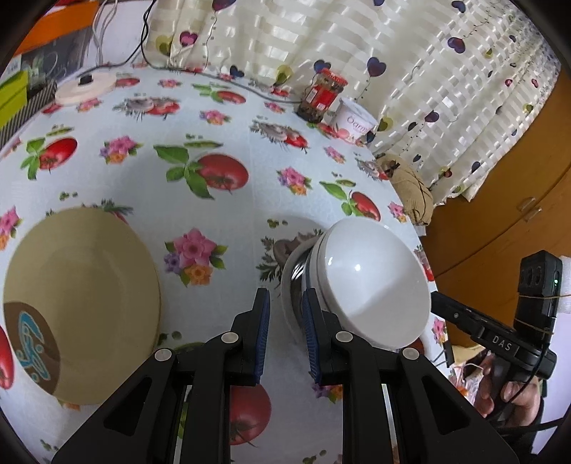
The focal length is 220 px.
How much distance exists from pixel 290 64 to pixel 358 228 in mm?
511

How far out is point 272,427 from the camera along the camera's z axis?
0.434 feet

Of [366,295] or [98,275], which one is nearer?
[98,275]

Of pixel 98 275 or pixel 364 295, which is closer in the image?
pixel 98 275

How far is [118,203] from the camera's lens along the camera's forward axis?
0.171 m

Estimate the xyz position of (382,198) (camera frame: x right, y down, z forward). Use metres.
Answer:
(0.202, -0.084, 0.413)

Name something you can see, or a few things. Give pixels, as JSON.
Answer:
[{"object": "tan plates", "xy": [82, 296]}]

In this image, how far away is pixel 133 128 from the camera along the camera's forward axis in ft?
0.736

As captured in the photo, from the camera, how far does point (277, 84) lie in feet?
1.613

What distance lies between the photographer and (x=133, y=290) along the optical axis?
0.401 ft

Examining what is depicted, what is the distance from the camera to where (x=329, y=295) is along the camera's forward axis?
0.423 feet

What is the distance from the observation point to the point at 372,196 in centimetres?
39.7

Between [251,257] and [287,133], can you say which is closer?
[251,257]

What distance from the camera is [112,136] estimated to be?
20.2cm

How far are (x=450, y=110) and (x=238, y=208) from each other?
888 mm

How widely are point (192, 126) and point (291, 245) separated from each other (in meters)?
0.230

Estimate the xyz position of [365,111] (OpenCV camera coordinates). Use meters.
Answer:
(0.219, -0.341, 0.487)

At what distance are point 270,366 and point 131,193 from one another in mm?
214
